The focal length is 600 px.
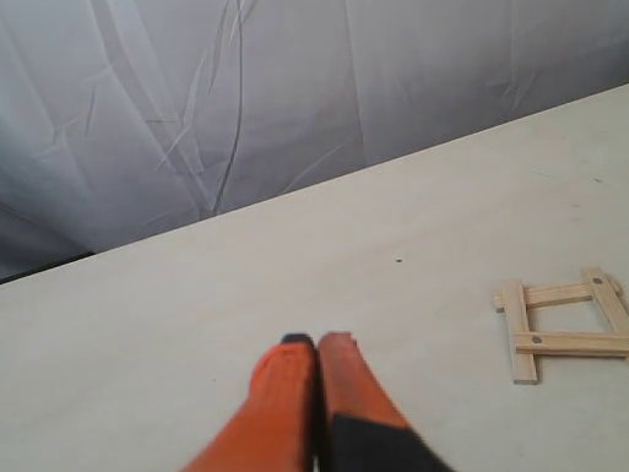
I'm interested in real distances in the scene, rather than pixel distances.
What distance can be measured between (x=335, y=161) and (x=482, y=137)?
0.220 metres

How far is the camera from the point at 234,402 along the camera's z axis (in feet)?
1.672

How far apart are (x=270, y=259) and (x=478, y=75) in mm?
473

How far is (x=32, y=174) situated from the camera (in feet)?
2.656

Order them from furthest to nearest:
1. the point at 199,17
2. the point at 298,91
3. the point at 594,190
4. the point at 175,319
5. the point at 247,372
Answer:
the point at 298,91, the point at 199,17, the point at 594,190, the point at 175,319, the point at 247,372

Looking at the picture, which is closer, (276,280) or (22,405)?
(22,405)

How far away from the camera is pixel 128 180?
0.830 meters

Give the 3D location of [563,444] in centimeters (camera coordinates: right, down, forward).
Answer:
(17.7, 14.8, 44.0)

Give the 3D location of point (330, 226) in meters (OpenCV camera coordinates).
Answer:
(0.018, -0.011, 0.695)

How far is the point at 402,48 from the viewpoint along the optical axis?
846 mm

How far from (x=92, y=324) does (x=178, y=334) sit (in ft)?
0.316

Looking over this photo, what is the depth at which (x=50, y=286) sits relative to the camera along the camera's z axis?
674 millimetres

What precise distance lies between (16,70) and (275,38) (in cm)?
31.3

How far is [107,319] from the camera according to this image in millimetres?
615

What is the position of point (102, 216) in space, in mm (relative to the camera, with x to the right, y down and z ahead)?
(-302, -28, 859)

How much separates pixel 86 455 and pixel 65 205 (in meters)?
0.452

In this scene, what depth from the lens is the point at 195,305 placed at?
61.5cm

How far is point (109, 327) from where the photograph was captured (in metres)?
0.604

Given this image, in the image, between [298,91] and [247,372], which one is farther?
[298,91]

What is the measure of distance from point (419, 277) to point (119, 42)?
451mm

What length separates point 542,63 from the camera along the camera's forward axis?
3.067ft

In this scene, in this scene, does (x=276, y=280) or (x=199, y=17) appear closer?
(x=276, y=280)

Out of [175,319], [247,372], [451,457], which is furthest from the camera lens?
[175,319]
